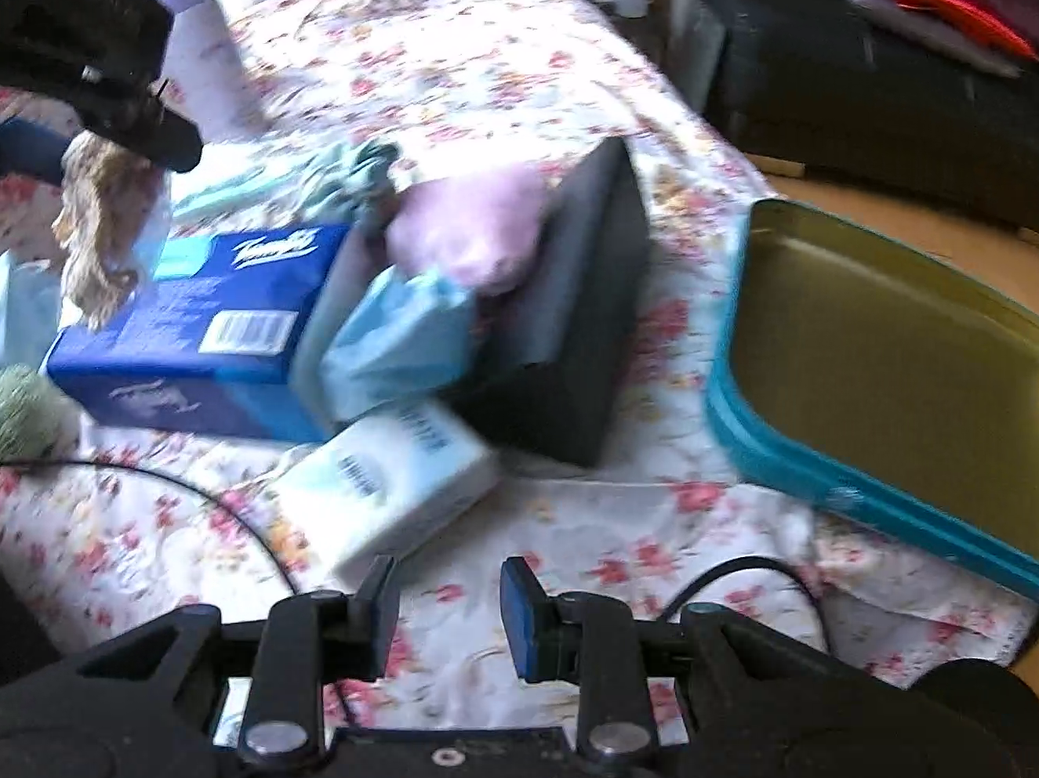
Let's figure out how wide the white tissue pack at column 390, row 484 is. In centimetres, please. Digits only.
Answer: 7.2
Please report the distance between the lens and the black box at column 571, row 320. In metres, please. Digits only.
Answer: 0.202
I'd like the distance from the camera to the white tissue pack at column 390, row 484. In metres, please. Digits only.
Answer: 0.211
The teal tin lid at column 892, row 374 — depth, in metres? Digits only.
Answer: 0.258
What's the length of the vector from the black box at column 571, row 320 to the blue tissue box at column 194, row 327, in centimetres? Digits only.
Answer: 15.4
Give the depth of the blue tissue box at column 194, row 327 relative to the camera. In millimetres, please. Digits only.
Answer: 231
